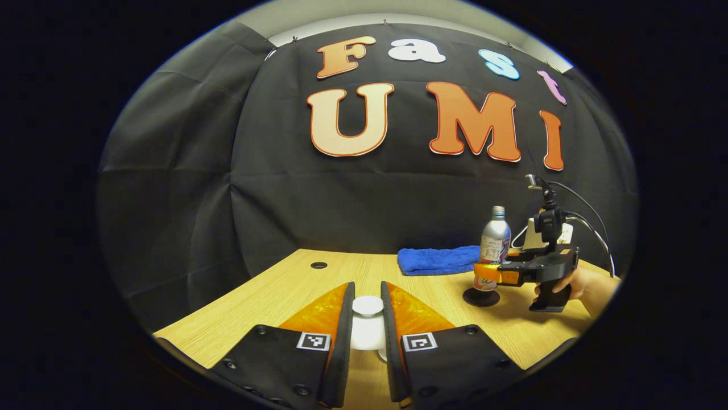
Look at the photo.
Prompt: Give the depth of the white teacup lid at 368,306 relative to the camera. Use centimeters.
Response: 10.7 cm.

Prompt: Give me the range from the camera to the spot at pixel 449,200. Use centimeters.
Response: 55.1 cm.

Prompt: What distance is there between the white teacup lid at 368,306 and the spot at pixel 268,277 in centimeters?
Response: 44.2 cm.

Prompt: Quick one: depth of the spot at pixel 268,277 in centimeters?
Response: 42.5 cm.

